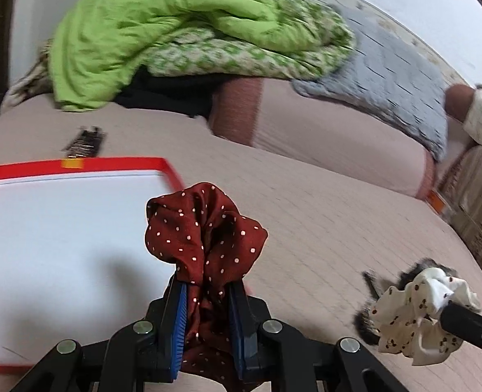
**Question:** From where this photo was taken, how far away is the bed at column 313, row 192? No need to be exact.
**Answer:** 49 centimeters.

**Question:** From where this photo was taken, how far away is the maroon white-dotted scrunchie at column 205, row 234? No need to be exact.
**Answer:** 11 centimeters.

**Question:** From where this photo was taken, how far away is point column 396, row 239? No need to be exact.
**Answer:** 45 centimeters.

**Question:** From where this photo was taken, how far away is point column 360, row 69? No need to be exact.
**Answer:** 60 centimeters.

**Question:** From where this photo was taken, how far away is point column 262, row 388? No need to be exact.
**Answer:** 16 centimeters.

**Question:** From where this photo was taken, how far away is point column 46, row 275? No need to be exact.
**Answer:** 16 centimeters.

